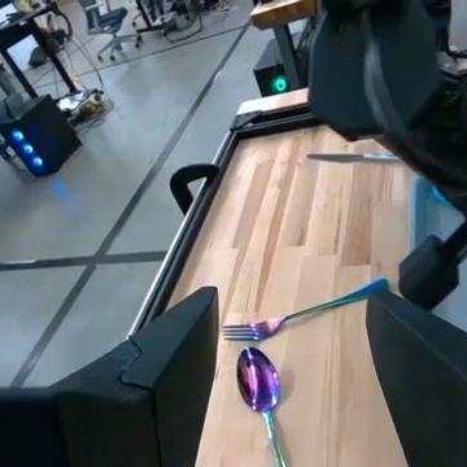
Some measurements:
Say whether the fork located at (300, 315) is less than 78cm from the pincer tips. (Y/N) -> Y
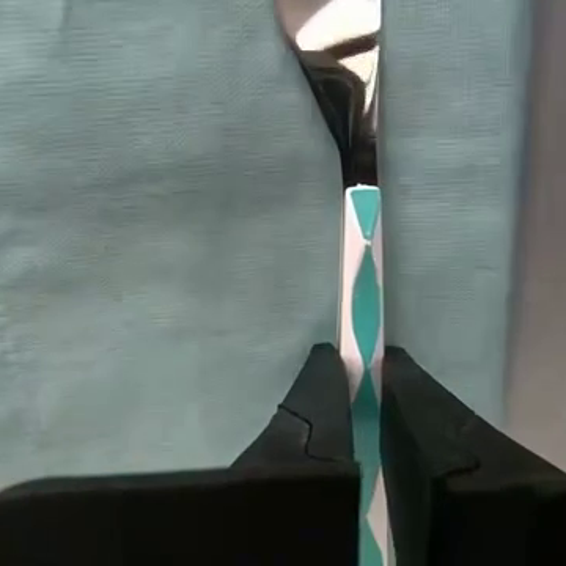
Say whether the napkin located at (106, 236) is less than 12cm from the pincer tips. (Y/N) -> Y
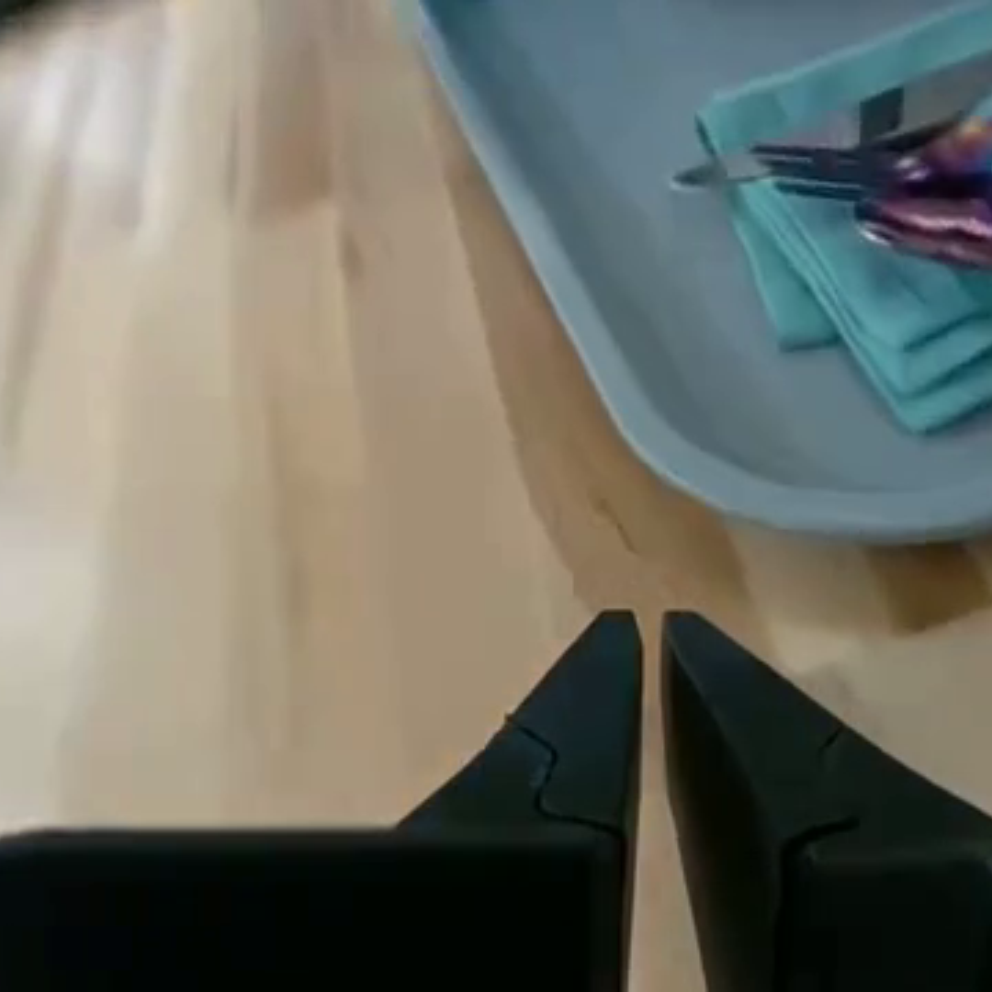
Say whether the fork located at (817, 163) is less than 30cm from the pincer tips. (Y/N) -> Y
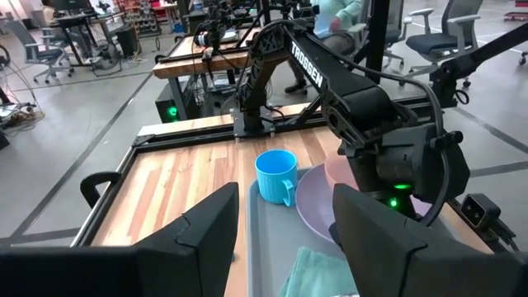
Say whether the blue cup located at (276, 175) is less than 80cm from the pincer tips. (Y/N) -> Y
